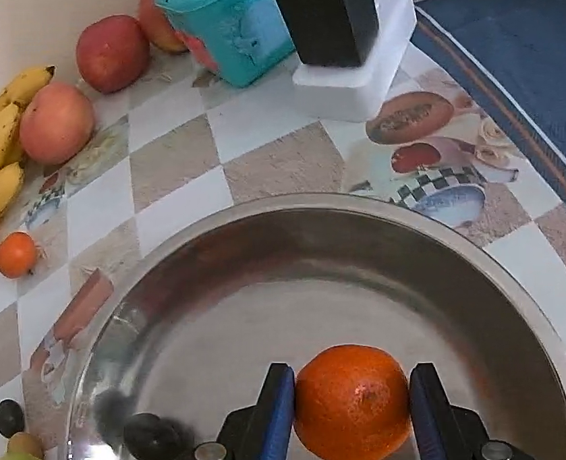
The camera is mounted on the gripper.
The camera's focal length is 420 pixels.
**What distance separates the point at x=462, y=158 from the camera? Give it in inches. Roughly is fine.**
About 8 in.

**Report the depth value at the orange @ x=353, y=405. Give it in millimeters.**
About 112 mm.

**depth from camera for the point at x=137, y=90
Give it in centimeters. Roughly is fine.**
About 35 cm.

